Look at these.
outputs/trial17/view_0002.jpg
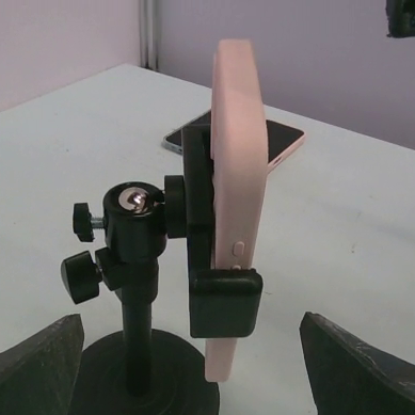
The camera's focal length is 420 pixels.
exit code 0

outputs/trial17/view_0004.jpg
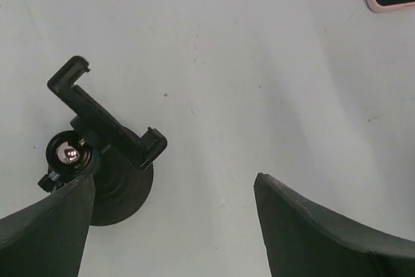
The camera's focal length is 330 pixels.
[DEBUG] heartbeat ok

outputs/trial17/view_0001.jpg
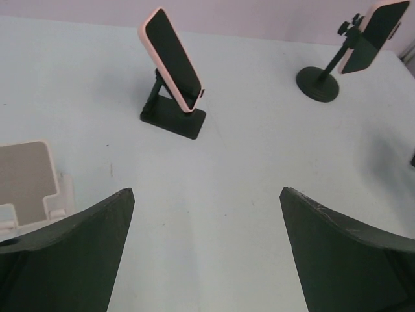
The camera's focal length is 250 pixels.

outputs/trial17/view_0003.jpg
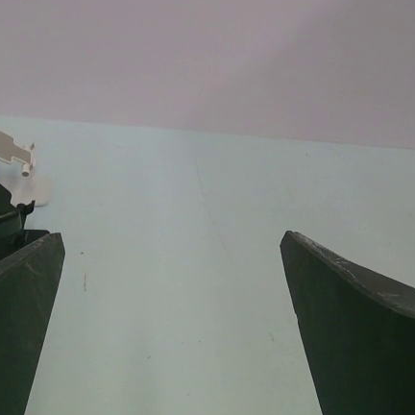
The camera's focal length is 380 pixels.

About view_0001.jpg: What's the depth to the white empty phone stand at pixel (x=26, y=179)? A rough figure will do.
~28 cm.

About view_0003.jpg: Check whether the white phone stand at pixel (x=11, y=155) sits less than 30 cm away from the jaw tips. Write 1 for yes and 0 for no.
0

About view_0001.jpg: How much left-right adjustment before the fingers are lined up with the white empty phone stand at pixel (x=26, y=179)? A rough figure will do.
20 cm to the left.

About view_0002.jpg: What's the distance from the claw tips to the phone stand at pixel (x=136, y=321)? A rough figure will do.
~8 cm.

